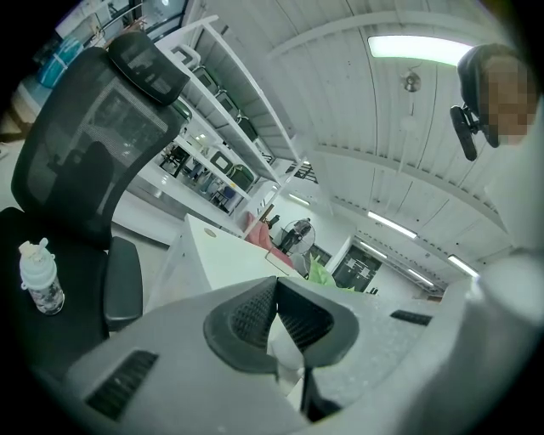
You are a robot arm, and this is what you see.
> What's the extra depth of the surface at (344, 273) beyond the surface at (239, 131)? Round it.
3.6m
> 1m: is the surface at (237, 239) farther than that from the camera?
nope
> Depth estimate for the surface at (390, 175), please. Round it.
1.7m
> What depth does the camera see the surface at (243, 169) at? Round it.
1.4m
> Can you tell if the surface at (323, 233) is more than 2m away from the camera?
yep
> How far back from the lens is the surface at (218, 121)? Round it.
1.1m
